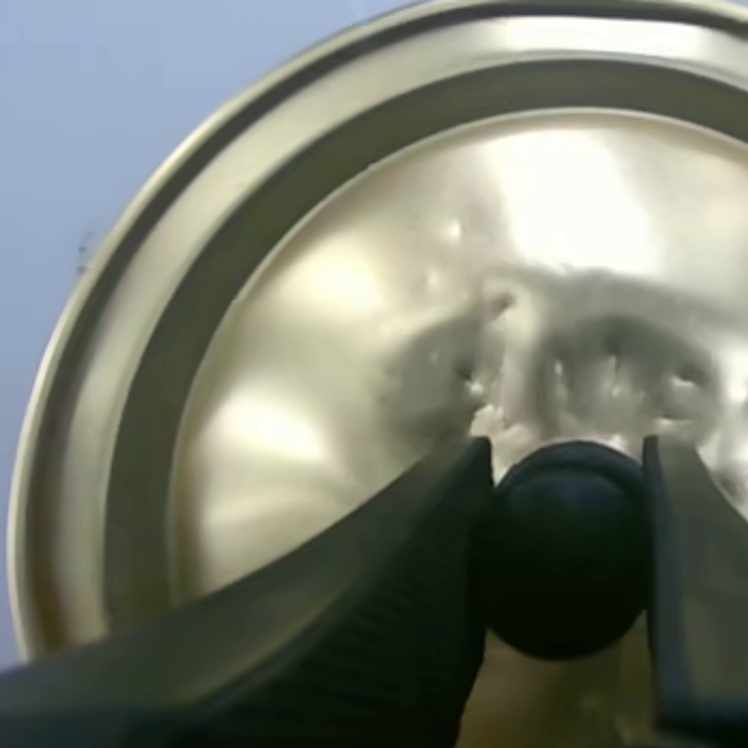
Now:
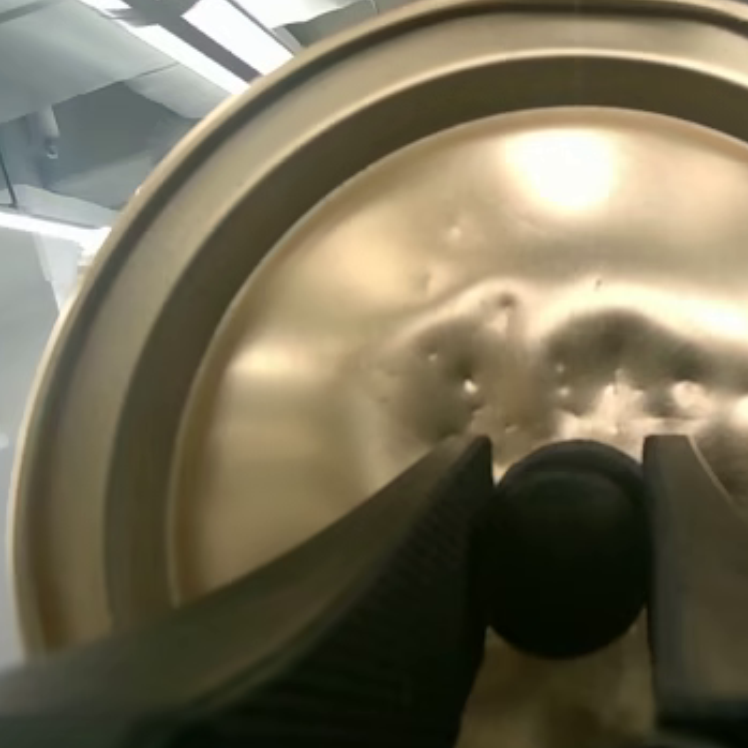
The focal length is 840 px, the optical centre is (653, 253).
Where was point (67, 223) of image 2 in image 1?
out of view
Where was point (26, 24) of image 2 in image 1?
out of view
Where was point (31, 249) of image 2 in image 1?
out of view
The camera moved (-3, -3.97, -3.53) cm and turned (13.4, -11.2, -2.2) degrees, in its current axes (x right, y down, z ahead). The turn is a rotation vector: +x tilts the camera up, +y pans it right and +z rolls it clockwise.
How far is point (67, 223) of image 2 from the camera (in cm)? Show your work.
Same point in image 1: out of view, so can't triangulate
Depth ≈ 323.5 cm
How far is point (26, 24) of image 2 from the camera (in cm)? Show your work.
Same point in image 1: out of view, so can't triangulate
Depth ≈ 247.3 cm
